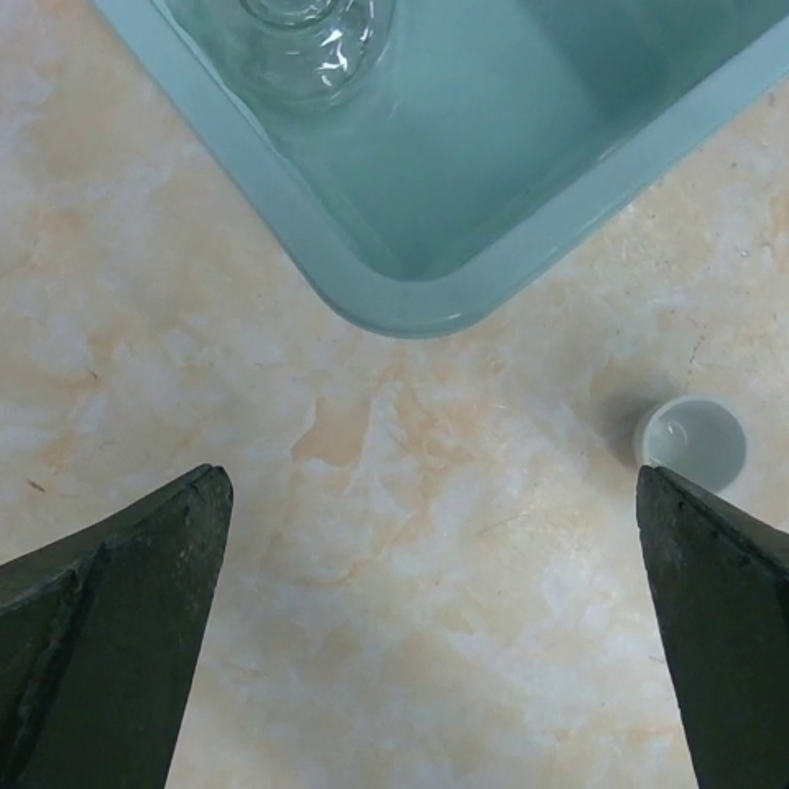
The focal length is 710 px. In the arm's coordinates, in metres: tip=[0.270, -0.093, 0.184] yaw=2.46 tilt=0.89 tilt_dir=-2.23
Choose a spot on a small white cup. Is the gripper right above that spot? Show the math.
Small white cup: pixel (687, 436)
Where the gripper would land: (440, 444)
Error right in the picture ≈ 0.106 m
Error up in the picture ≈ 0.005 m
Picture right, in the arm's axes = (cos(yaw), sin(yaw)) = (cos(2.46), sin(2.46)) = (-0.777, 0.630)
Picture up, in the arm's axes = (-sin(yaw), cos(yaw)) = (-0.630, -0.777)
Move = error right · picture right + error up · picture up = 0.106 · (-0.777, 0.630) + 0.005 · (-0.630, -0.777) = (-0.086, 0.063) m
Goal = tip + move = (0.270, -0.093) + (-0.086, 0.063) = (0.184, -0.030) m
Distance to move = √((-0.086)² + 0.063²) = 0.107 m
Lined up (within 0.02 m)? 0.107 ≥ 0.02, so no
